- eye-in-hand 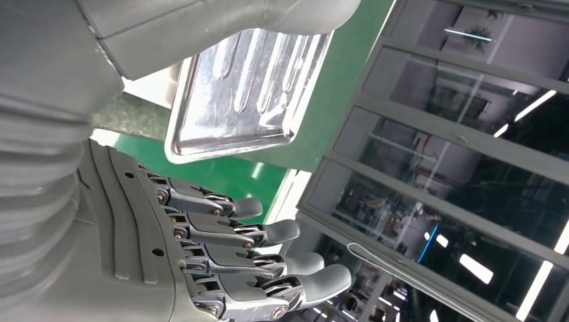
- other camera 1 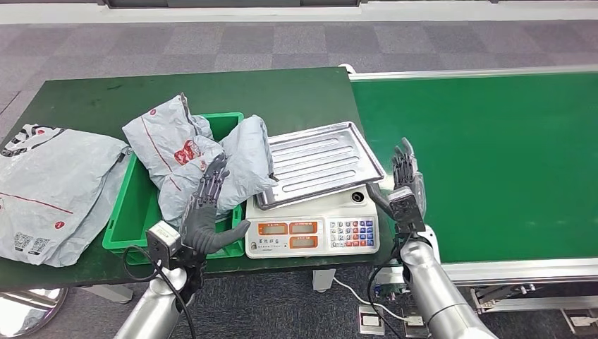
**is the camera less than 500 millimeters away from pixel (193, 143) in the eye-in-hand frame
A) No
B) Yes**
B) Yes

